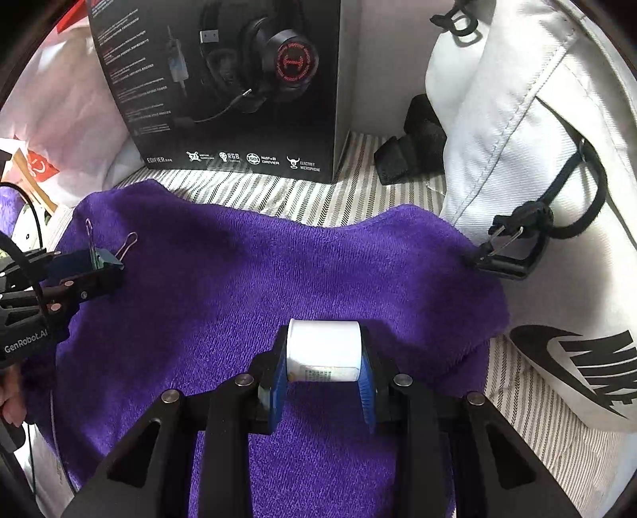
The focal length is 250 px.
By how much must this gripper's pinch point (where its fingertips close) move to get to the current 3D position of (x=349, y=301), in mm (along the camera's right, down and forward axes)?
(13, -20, 0)

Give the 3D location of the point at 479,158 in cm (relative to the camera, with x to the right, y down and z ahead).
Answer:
(6.6, -4.7, 8.0)

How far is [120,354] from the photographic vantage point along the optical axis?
0.12 meters

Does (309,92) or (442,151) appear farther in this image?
(442,151)

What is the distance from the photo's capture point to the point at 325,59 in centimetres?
9.8

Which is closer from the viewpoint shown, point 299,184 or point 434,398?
point 434,398

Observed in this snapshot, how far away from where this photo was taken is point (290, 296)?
133 mm

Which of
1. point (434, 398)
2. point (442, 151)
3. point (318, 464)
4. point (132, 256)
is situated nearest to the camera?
point (434, 398)

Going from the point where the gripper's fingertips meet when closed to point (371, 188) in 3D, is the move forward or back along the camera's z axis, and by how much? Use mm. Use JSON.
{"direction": "forward", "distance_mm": 58}

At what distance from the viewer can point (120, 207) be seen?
14.0 cm

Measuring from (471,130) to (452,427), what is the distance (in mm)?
116

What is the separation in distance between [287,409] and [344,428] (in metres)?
0.03

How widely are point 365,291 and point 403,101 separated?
18.8 cm

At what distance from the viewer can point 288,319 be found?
129 mm

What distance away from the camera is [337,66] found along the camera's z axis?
102mm

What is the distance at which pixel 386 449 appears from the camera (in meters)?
0.10

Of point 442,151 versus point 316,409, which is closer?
point 316,409

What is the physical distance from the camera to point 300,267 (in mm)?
128

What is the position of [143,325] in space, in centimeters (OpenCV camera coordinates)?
(-11.8, 3.6, 12.6)

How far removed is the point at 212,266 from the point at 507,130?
0.17 m

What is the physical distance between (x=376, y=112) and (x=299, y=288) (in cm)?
19.0

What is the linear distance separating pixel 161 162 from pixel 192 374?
20.8cm

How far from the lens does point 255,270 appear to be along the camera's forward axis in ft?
0.45

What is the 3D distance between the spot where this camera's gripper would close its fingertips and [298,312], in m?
0.02

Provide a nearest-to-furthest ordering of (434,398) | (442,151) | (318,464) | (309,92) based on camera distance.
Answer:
(434,398)
(318,464)
(309,92)
(442,151)

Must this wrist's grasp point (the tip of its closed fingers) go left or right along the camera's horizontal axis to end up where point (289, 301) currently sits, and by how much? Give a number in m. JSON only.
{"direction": "left", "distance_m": 0.020}

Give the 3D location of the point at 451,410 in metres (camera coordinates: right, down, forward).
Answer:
(0.043, 0.047, 0.064)
